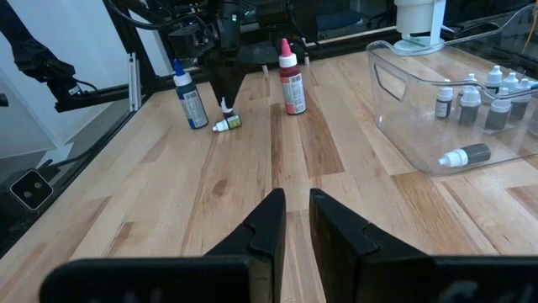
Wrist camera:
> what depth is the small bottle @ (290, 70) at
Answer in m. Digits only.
0.427
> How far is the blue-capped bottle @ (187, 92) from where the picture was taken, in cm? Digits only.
45.9
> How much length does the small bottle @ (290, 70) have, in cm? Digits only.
11.9
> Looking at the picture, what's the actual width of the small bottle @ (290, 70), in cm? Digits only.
3.2
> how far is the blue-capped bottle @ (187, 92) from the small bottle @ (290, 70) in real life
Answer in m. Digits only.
0.176
